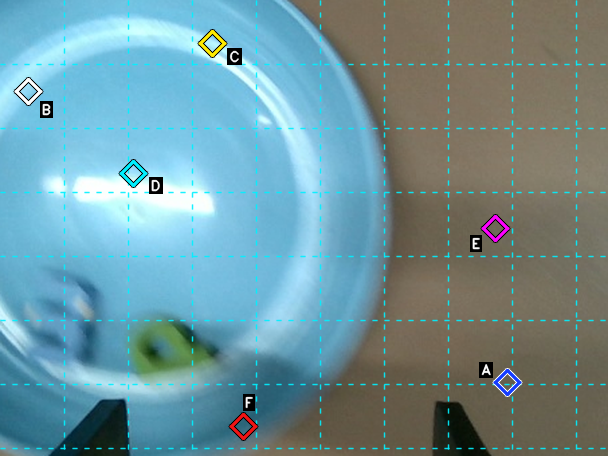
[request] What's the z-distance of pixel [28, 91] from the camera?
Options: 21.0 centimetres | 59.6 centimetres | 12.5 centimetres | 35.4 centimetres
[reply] 21.0 centimetres
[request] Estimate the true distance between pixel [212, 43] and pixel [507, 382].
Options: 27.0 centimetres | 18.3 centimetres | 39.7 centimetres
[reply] 18.3 centimetres
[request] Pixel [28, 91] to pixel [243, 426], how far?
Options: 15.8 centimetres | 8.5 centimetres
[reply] 15.8 centimetres
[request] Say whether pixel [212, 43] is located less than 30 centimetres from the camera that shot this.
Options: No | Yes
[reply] Yes
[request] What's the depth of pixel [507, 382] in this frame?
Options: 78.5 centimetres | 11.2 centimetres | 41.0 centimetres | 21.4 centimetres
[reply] 21.4 centimetres
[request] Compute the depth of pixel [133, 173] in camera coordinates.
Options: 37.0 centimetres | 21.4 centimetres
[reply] 21.4 centimetres
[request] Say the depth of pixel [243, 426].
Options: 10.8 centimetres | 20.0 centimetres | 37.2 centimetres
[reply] 20.0 centimetres
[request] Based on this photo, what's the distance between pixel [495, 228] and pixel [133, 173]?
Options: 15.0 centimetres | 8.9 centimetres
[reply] 15.0 centimetres
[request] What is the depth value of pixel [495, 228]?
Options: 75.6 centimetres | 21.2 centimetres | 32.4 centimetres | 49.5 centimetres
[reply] 21.2 centimetres
